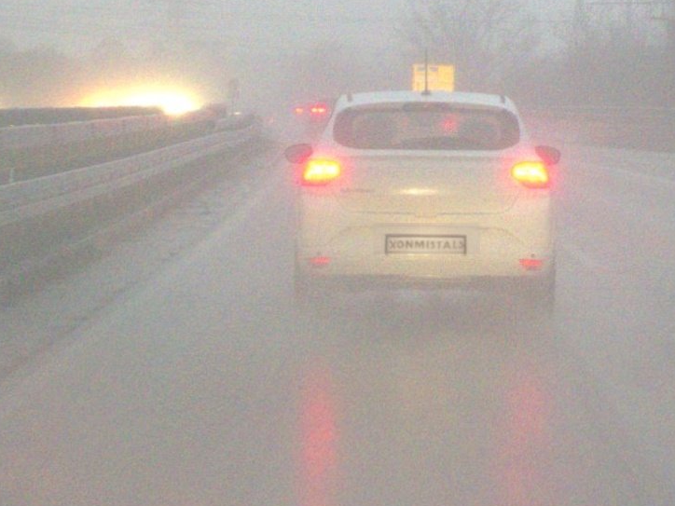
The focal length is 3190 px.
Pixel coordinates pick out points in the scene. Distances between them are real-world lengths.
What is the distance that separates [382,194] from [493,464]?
1784 mm

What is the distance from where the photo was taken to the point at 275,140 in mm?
19655

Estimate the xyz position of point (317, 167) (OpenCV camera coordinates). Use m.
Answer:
(-0.12, -0.53, 19.73)

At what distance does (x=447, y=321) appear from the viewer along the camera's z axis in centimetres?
1957

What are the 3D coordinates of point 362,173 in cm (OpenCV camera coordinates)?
(15, -49, 1970)

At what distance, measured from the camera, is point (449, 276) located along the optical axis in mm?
19626

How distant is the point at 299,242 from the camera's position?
1964cm

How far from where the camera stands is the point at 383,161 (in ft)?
64.6

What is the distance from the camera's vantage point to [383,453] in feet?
64.1

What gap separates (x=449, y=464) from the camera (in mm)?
19557

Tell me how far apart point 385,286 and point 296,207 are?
74cm

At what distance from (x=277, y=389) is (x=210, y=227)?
41.9 inches

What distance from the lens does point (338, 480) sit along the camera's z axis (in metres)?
19.7

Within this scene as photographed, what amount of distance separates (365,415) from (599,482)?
1.50 metres

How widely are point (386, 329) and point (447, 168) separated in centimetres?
105

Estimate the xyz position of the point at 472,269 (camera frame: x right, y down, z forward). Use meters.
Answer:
(0.82, 0.10, 19.56)

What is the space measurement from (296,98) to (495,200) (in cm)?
137

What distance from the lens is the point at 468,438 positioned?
64.4ft
